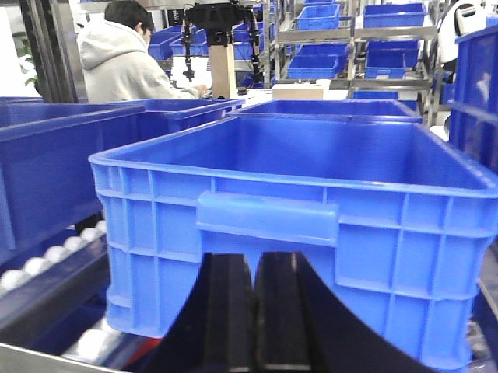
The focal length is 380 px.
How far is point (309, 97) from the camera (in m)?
1.57
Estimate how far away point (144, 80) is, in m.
1.41
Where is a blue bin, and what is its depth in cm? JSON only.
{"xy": [390, 211], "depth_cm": 26.1}
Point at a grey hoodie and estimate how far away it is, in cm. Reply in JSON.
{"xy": [120, 70], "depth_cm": 139.2}
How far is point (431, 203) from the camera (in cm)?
25.1
